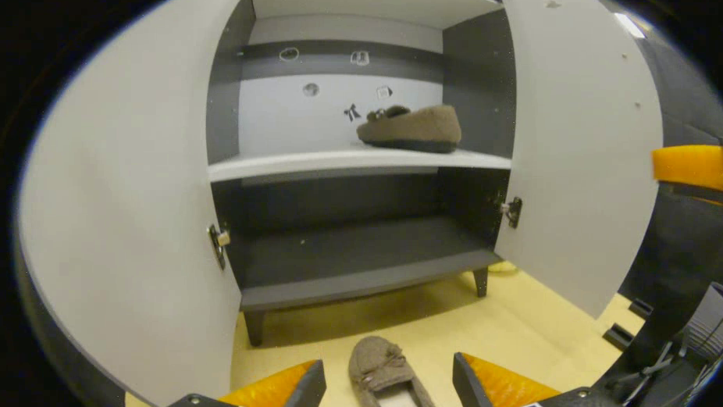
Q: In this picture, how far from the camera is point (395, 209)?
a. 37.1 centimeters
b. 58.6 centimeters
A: b
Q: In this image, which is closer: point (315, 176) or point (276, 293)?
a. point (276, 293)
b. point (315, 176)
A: a
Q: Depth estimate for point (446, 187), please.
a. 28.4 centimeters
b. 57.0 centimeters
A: b
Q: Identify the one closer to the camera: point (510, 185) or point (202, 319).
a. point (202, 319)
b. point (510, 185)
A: a
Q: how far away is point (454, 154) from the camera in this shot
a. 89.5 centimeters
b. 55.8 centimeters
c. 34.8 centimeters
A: c
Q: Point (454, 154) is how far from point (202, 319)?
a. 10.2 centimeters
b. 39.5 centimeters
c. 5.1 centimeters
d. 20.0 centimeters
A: b
